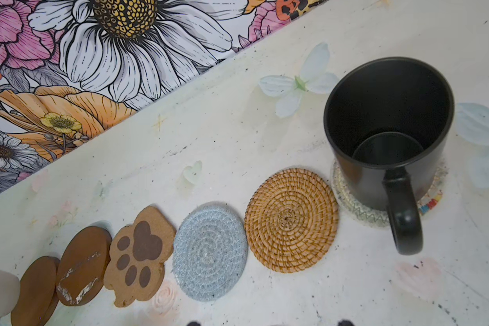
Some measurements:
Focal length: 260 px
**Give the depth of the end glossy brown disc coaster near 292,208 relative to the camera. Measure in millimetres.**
Its depth is about 287 mm.

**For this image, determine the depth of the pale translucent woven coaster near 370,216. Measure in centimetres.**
The camera is 25 cm from the pale translucent woven coaster near 370,216.

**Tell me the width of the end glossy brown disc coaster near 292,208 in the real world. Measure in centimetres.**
It measures about 11 cm.

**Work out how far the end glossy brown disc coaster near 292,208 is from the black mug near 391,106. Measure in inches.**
My estimate is 5 in.

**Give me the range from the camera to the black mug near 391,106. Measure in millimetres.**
The camera is 223 mm from the black mug near 391,106.

